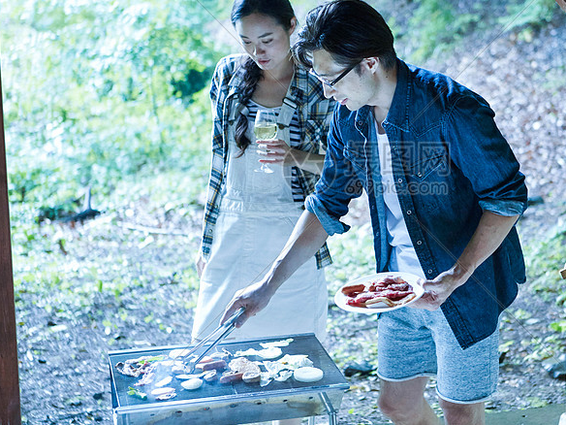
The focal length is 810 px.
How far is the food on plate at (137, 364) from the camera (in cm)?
207.2
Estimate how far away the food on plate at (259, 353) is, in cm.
218.6
